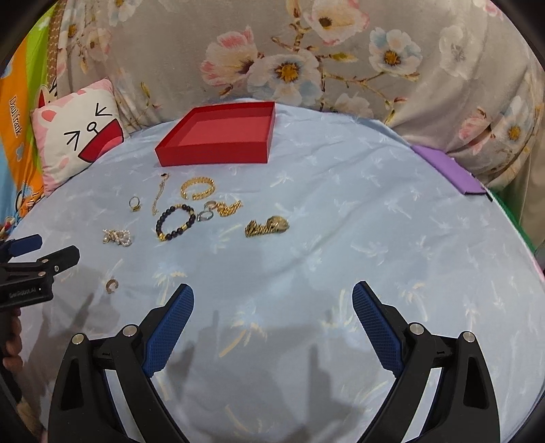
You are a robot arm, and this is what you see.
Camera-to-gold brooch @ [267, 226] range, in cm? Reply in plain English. It's roughly 25.5 centimetres from the lens.
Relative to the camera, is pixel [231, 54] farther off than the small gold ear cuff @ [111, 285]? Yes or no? yes
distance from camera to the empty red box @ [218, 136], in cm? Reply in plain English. Around 47.5 centimetres.
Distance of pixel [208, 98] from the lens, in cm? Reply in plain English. That's 56.3 centimetres.
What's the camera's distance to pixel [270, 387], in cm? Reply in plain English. 12.9 centimetres.
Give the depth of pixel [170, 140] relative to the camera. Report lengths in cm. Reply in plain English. It's roughly 42.4 centimetres from the lens.
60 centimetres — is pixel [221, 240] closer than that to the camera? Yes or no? yes
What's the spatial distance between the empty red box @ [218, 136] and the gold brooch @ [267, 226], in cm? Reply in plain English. My estimate is 34.2 centimetres.
